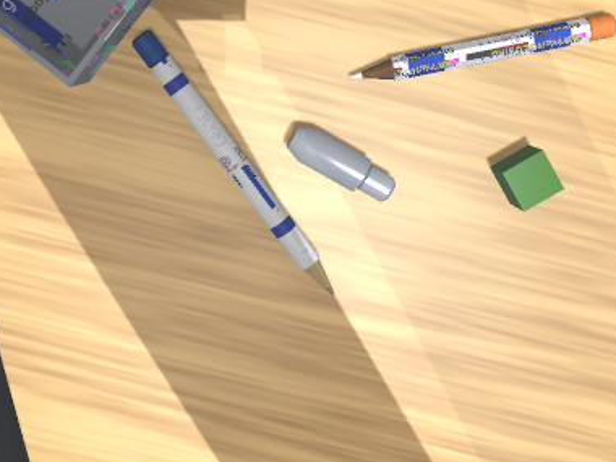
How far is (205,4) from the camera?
35.8 cm

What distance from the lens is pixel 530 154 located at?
0.366 metres

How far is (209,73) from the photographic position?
0.364 meters

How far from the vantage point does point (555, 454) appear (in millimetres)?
410

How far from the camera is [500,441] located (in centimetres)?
40.7

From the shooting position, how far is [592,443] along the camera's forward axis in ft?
1.347

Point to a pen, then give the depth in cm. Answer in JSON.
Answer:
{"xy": [231, 156], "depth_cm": 36.1}

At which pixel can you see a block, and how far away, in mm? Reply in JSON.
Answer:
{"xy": [527, 177], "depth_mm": 365}

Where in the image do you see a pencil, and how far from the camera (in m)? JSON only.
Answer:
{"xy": [493, 49], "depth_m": 0.362}

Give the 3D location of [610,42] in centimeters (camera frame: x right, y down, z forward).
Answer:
(12.4, -7.7, 37.5)

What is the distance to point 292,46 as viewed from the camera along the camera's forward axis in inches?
14.34

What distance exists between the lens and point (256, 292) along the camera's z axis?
15.13 inches

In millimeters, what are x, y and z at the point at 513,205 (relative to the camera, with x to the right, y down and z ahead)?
(85, -11, 381)
